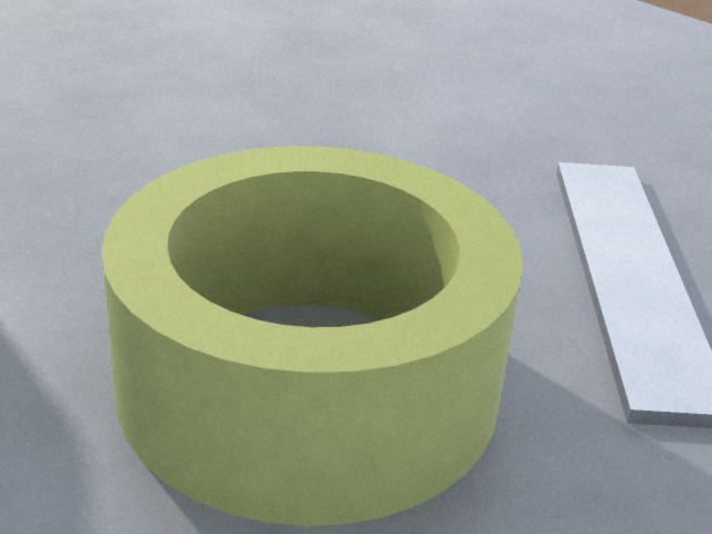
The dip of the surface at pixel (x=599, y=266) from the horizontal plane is 0 degrees.
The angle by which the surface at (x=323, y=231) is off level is 90 degrees.
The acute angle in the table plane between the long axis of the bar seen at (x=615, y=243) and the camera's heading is 0 degrees.
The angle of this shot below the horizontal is 33 degrees.
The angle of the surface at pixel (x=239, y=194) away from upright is 0 degrees.
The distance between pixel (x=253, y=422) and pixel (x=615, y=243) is 7 inches.
